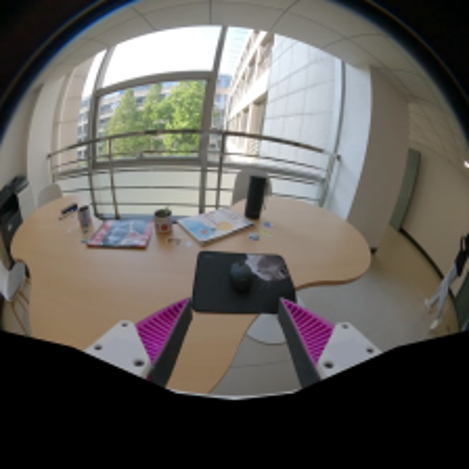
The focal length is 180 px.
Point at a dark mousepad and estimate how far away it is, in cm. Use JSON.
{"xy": [214, 289], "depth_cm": 49.0}
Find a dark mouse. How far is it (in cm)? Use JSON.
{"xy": [241, 275], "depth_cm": 49.7}
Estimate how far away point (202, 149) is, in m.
1.759
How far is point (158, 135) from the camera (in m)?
1.572
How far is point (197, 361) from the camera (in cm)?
30.9
